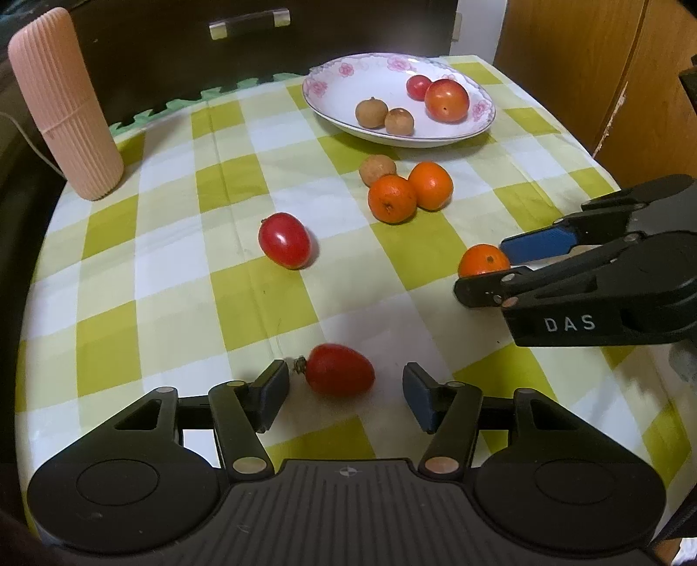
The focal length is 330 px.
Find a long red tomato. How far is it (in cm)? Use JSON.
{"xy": [340, 369], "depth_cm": 14.4}
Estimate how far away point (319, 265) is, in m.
0.205
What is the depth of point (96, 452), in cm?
5.2
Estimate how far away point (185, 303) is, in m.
0.187
